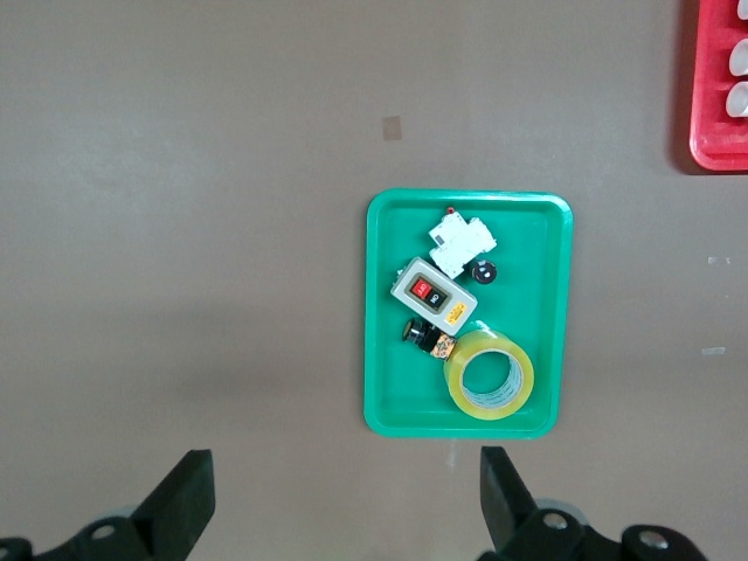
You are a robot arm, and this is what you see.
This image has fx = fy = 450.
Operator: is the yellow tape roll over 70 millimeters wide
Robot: Yep.
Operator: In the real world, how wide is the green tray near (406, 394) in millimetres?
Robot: 262 millimeters.
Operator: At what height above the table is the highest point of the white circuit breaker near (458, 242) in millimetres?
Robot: 38 millimeters.
